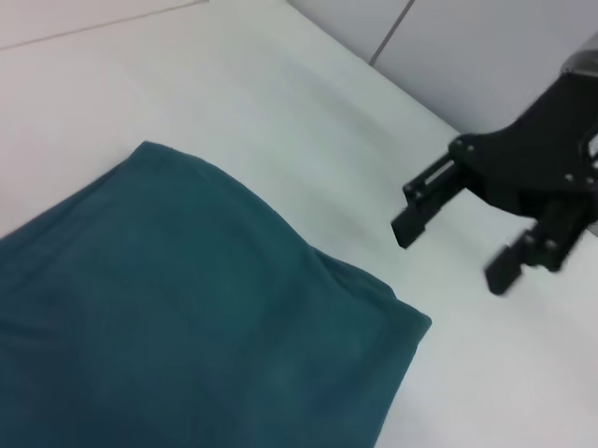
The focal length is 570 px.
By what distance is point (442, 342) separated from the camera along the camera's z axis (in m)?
0.437

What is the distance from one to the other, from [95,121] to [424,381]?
30.0 centimetres

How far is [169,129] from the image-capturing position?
1.491 feet

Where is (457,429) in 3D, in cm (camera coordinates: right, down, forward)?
(11.0, 13.6, 38.4)

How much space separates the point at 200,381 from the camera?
31.5 centimetres

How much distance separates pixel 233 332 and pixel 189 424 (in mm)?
66

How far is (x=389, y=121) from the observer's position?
66.2cm

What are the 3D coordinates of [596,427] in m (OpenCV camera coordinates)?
(0.242, 0.160, 0.457)

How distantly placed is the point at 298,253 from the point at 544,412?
227 mm

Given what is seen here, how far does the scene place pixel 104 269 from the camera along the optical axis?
334mm

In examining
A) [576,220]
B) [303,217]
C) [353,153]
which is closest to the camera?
[576,220]

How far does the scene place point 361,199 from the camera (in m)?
0.520

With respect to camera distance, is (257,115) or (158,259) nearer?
(158,259)

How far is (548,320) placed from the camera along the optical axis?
53.0 centimetres

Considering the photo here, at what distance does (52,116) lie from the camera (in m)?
0.401

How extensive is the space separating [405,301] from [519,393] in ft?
0.357

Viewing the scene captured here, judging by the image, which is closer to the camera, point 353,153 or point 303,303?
point 303,303

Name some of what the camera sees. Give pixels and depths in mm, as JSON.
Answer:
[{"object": "shirt", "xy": [186, 317], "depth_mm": 339}]
